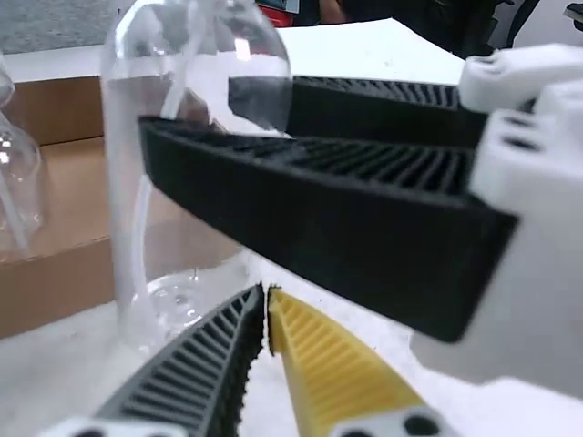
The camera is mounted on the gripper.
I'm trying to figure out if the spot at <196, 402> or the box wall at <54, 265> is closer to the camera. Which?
the spot at <196, 402>

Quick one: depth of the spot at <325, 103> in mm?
approximately 106 mm

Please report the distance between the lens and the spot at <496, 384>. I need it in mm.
approximately 229 mm

